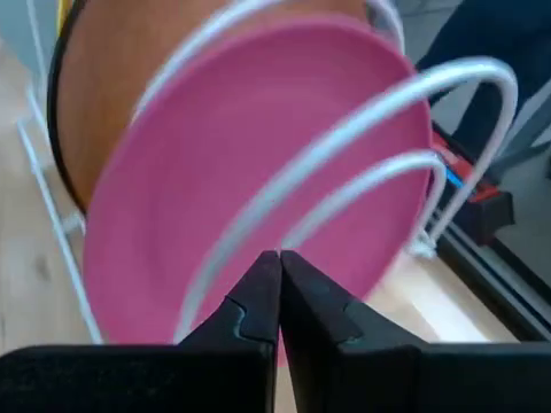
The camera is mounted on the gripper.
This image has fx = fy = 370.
The front-to-back separation from the surface at (x=330, y=100) back to the surface at (x=541, y=225) is 143cm.
The front-to-back separation from the surface at (x=145, y=157) back to the surface at (x=396, y=317) is 14cm.
The front-to-back separation from the surface at (x=188, y=246) back to the surface at (x=437, y=254) is 14cm.
The surface at (x=458, y=332) has a depth from the camera of 27cm.
The straight-line distance between the surface at (x=330, y=100) and the surface at (x=145, y=157) is 9cm.
The distance from the surface at (x=541, y=225) to the surface at (x=437, y=254) is 161cm.
